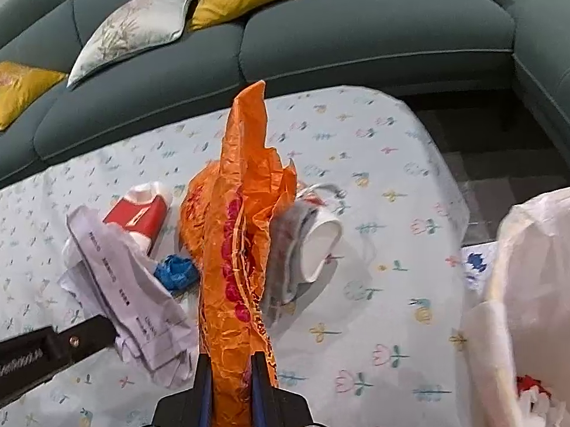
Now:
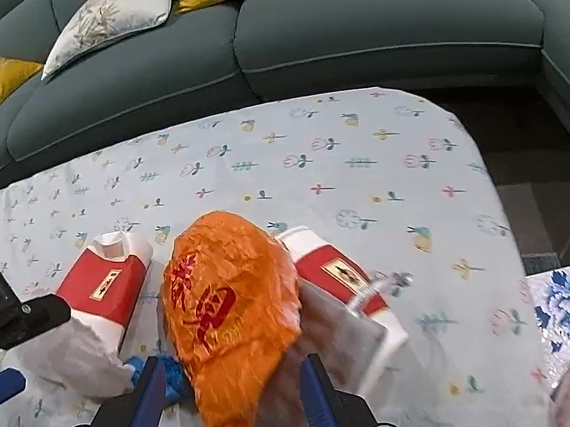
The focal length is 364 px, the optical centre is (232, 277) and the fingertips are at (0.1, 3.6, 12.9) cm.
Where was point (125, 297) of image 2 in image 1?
[152, 224]
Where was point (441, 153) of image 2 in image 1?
[384, 127]
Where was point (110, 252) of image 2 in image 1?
[141, 197]
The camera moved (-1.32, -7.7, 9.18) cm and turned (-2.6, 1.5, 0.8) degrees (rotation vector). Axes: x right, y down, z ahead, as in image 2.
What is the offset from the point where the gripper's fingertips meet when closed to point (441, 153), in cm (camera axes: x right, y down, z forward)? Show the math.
Same point in image 1: (384, 127)
Lens distortion: too large to triangulate
Estimated depth ≈ 23.3 cm
Right of the camera ≈ 16.0 cm
Down from the camera ≈ -9.5 cm
Offset = (right, down, depth) - fingertips = (16.0, -9.5, 23.3) - (0.1, 3.6, 12.9) = (15.9, -13.1, 10.4) cm
Between the fingers? no
